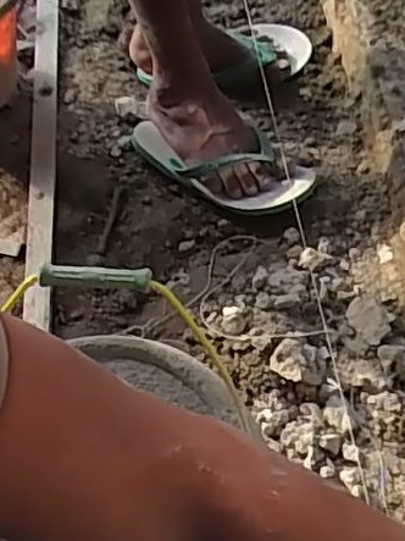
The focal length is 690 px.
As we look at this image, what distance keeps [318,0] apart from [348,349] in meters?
0.65

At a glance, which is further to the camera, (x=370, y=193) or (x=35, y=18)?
(x=35, y=18)

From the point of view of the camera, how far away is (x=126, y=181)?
39.15 inches

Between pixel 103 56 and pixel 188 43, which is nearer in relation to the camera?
pixel 188 43

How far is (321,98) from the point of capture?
1.11 meters

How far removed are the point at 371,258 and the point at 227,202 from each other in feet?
0.69

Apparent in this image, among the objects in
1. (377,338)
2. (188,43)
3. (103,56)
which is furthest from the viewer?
(103,56)

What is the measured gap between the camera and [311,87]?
1129mm

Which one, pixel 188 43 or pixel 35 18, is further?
pixel 35 18

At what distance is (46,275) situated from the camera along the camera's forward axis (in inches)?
18.41

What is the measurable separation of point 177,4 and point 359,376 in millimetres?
520

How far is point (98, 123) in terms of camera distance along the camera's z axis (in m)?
1.06

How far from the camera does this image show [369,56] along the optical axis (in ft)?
3.46

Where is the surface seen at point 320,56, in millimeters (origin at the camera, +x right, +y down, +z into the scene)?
(189, -339, 1172)

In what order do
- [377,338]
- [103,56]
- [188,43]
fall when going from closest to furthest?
[377,338] < [188,43] < [103,56]

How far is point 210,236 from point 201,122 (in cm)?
15.7

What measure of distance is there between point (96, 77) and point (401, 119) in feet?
1.54

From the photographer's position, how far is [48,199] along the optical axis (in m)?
0.94

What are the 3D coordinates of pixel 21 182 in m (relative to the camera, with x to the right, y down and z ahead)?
(-0.254, -0.120, 0.972)

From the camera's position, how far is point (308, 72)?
1148mm

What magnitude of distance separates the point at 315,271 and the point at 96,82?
475 millimetres

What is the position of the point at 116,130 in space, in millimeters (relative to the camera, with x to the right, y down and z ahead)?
(-128, -203, 1044)

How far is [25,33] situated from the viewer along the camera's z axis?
46.32 inches
